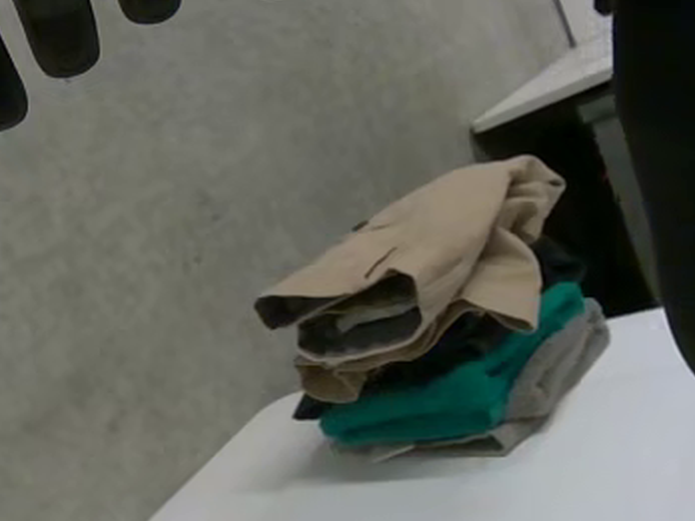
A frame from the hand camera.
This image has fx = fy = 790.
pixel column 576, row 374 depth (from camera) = 687 millimeters
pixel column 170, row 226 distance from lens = 961 millimeters
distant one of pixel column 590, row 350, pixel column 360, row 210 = pixel column 360, row 210
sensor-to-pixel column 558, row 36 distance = 2598 millimeters
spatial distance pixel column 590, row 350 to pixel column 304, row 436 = 312 millimeters
